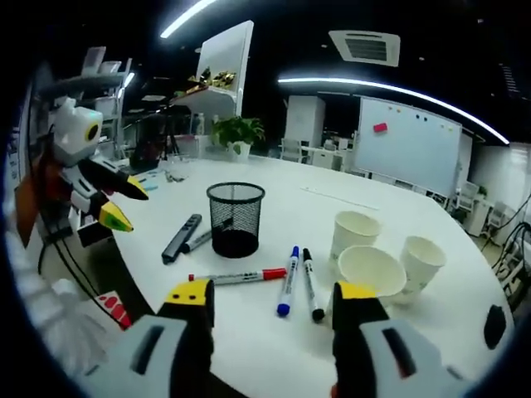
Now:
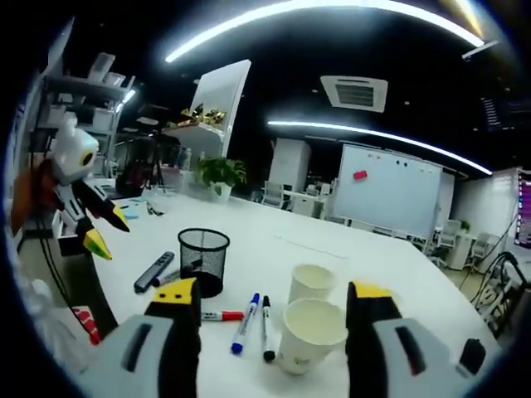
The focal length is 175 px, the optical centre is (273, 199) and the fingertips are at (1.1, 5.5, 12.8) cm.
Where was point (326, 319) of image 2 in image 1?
[381, 267]
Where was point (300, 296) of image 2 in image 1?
[349, 244]
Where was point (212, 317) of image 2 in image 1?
[252, 277]
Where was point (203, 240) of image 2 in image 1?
[234, 193]
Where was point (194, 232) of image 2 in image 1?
[223, 187]
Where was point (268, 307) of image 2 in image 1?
[310, 260]
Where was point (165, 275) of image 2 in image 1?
[195, 239]
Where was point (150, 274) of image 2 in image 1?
[178, 240]
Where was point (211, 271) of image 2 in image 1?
[245, 228]
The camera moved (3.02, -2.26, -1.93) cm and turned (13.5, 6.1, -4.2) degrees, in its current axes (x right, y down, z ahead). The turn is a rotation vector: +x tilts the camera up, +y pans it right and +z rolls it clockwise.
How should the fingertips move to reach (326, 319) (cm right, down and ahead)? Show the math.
In image 1: (381, 267)
Lens distortion: too large to triangulate
Depth ≈ 16.6 cm
Right of the camera ≈ 6.3 cm
Down from the camera ≈ 14.4 cm
Offset = (right, down, depth) - fingertips = (6.3, 14.4, 16.6) - (1.1, 5.5, 12.8) = (5.2, 8.9, 3.8) cm
Is that point where the fingertips would close? no
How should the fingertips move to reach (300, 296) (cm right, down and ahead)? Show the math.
In image 1: (349, 244)
Lens distortion: noticeable, but triangulation still works here
Without the rotation = (349, 244) rotated by (-13.5, -6.1, 4.2) degrees = (329, 294)
Parallax in x = 329 - 300 = 29 px
Pixels from centre = 329 - 273 = 56 px
Depth = (focal length × move right - pixels from centre × move ahead) / parallax = (175 × 3.02 - 56 × (-1.93)) / 29 = (528.5 - (-108.08)) / 29 = 636.58 / 29 = 22.0 cm
Right of the camera ≈ 3.9 cm
Down from the camera ≈ 13.9 cm
Offset = (right, down, depth) - fingertips = (3.9, 13.9, 22.0) - (1.1, 5.5, 12.8) = (2.8, 8.4, 9.2) cm
Is that point where the fingertips would close? no
